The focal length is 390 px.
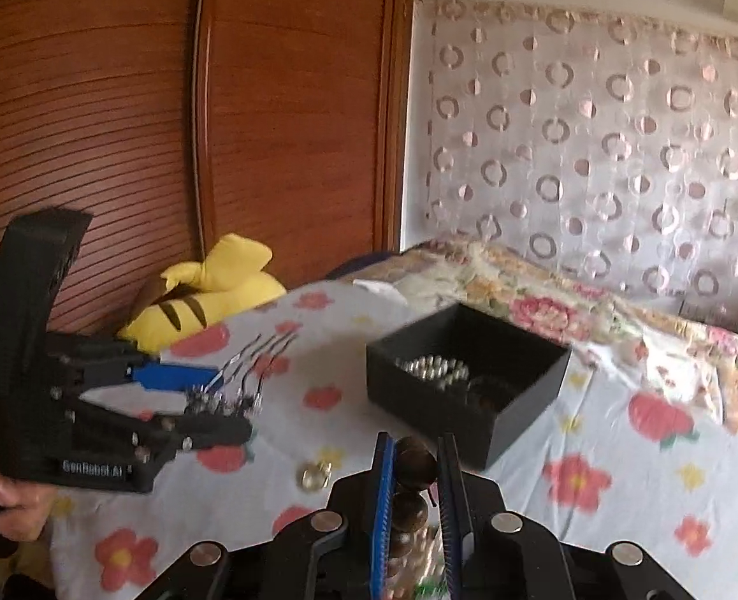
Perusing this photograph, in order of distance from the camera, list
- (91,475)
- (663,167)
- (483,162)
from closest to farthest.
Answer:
1. (91,475)
2. (663,167)
3. (483,162)

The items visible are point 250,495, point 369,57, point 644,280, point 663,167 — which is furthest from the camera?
point 644,280

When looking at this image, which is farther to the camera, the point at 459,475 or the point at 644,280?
the point at 644,280

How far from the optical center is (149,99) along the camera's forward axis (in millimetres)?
703

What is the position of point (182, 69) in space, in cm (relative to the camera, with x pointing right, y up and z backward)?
(-45.1, 55.1, -73.6)

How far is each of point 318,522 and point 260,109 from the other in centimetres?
104.5

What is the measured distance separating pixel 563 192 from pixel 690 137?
770 millimetres

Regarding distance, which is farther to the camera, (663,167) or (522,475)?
(663,167)

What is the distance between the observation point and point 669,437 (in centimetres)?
26.5

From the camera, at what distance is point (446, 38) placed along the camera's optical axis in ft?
6.23

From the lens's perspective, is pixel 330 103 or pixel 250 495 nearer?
pixel 250 495

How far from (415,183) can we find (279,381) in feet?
7.17

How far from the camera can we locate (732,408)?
621 mm

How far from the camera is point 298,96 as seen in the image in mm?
999

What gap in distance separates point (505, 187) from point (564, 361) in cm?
193.7

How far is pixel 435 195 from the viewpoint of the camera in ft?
7.57

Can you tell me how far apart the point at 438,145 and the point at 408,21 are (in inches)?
32.26

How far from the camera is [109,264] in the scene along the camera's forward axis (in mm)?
749

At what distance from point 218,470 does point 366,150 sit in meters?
1.22

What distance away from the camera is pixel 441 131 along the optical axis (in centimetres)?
214.0

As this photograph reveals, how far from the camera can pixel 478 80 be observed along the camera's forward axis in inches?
74.42

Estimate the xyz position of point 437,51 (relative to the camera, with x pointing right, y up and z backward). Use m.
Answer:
(0.349, 1.480, -1.964)

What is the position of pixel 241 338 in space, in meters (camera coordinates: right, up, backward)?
(-0.149, -0.042, -0.442)
